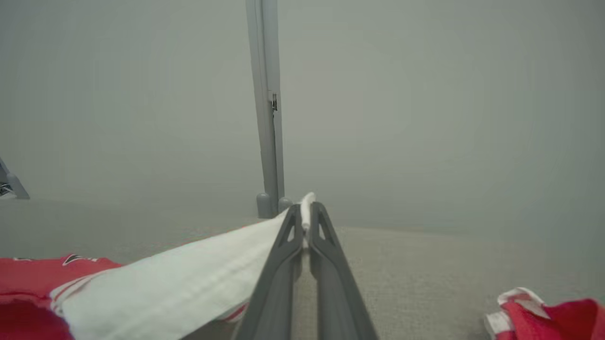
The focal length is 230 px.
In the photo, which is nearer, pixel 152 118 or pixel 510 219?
pixel 510 219

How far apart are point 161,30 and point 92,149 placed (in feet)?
1.45

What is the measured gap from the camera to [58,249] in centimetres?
28.2

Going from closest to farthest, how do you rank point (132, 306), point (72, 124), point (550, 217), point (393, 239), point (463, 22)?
1. point (132, 306)
2. point (393, 239)
3. point (463, 22)
4. point (550, 217)
5. point (72, 124)

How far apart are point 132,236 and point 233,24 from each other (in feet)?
1.47

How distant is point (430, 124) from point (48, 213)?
2.341 ft

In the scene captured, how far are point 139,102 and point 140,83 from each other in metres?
0.05

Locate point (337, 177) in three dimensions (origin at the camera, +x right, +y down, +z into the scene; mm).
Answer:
(92, -25, 577)

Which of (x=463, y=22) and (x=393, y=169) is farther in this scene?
(x=393, y=169)

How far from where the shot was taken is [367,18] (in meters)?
0.42

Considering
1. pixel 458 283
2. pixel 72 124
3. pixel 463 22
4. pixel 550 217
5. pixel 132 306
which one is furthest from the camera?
pixel 72 124

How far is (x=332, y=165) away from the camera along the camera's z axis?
565 millimetres

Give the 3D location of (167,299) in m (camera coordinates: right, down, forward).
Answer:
(-0.063, 0.053, 0.110)

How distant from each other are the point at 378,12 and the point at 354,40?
59 millimetres

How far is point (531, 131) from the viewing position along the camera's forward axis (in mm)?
441

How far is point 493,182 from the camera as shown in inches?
19.74

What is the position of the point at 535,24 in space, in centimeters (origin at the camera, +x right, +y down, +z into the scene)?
(40.2, -27.7, 36.8)

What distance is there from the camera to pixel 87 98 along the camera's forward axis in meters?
0.62

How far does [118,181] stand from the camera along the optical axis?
73.8 cm

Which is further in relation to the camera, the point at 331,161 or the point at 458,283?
the point at 331,161

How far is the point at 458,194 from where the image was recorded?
0.53 metres

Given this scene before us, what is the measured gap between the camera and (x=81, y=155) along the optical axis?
0.72 m

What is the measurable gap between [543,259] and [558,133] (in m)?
0.34
